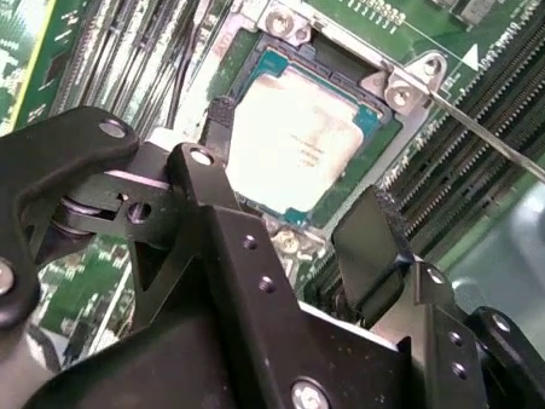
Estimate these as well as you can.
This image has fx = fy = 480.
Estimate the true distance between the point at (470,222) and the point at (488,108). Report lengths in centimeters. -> Roughly 4.7 centimeters in a straight line.
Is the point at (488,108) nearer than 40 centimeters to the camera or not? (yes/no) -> Yes
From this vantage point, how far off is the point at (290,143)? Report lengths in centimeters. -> I'd estimate 16.4 centimeters.
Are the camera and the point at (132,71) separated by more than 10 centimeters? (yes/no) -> Yes
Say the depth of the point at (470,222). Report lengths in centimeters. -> The point at (470,222) sits about 19.0 centimeters away.
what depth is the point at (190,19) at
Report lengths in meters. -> I'd estimate 0.149 meters.
